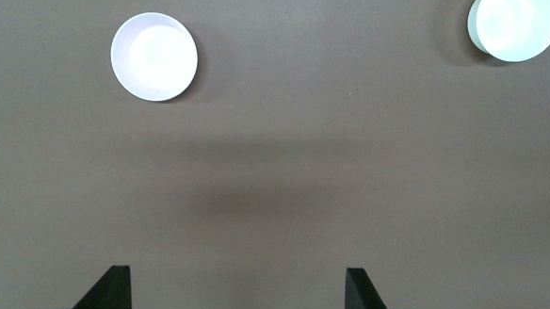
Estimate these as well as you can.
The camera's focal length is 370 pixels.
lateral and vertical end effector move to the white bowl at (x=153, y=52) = left by 6.0 inches, up by 6.1 inches
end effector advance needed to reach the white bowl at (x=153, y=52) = 15.4 inches
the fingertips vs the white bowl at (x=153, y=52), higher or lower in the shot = lower
